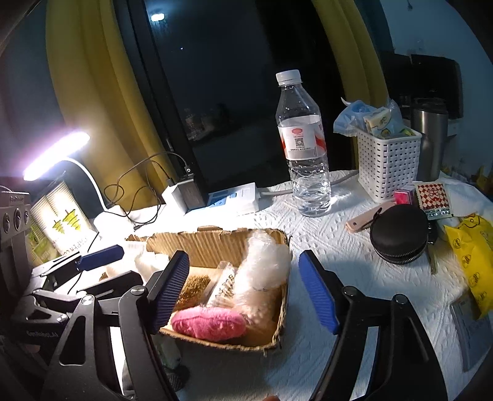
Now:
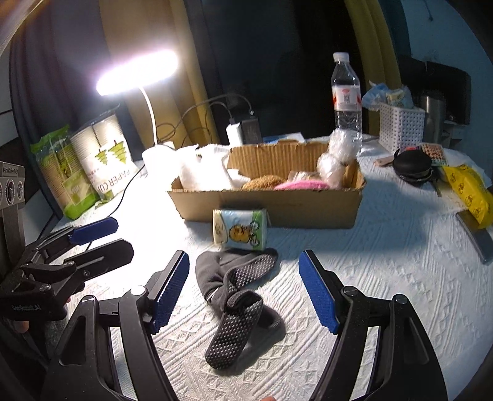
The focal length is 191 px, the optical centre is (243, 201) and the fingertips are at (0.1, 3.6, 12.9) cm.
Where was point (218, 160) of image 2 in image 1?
[132, 260]
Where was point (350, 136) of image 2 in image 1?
[270, 248]
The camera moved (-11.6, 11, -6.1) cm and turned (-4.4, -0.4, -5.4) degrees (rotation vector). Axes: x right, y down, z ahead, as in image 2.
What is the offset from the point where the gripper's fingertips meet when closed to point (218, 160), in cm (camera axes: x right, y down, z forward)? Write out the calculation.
Same point in image 1: (132, 260)
Lens distortion: too large to triangulate
Depth ≈ 28.4 cm
Right of the camera ≈ -3.9 cm
Down from the camera ≈ -6.3 cm
Offset = (right, down, depth) - fingertips = (-3.9, -6.3, 28.4) - (0.1, 3.6, 12.9) = (-4.0, -9.9, 15.5) cm
Is that point where the fingertips would close? no
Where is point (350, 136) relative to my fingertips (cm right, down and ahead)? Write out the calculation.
Same point in image 1: (270, 248)
Lens distortion: too large to triangulate
Depth ≈ 20.3 cm
Right of the camera ≈ 13.5 cm
Down from the camera ≈ -8.3 cm
Offset = (right, down, depth) - fingertips = (13.5, -8.3, 20.3) - (0.1, 3.6, 12.9) = (13.4, -11.9, 7.4) cm
Is that point where the fingertips would close? no
